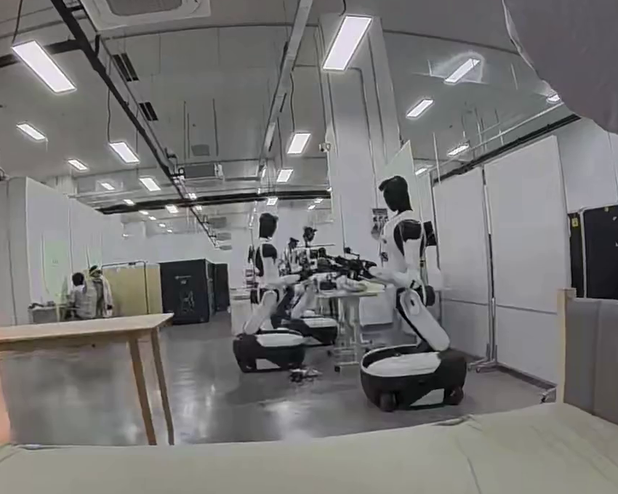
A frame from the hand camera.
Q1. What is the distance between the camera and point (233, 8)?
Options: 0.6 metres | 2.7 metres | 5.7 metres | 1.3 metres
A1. 5.7 metres

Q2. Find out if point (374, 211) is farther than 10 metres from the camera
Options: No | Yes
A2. No

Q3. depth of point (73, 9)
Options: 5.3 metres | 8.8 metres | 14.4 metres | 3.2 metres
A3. 3.2 metres

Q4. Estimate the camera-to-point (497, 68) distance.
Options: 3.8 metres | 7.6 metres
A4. 7.6 metres

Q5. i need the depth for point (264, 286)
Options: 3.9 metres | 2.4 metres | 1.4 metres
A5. 3.9 metres

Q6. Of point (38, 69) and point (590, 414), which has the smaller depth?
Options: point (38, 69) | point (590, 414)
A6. point (590, 414)

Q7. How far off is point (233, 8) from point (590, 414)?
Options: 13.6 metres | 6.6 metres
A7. 6.6 metres

